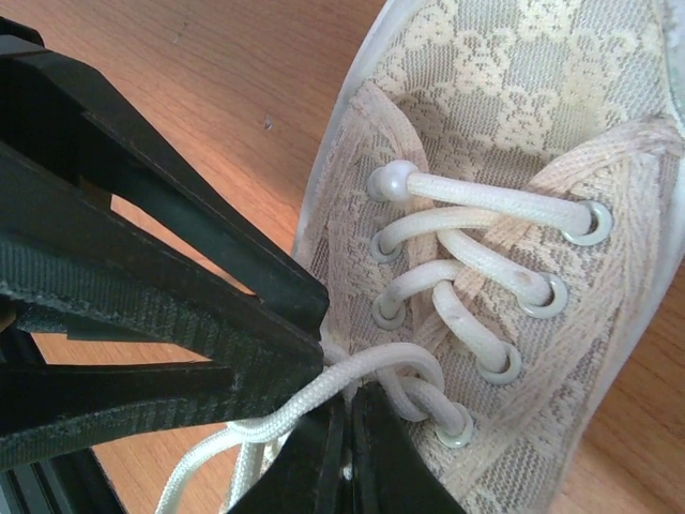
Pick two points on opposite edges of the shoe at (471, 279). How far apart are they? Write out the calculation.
True size ≈ 8.4 cm
Endpoints: (304, 206), (631, 350)
Apparent size = sqrt((631 - 304)^2 + (350 - 206)^2) = 357 px
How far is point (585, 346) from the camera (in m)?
0.076
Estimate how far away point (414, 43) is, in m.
0.102
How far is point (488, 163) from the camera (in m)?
0.106
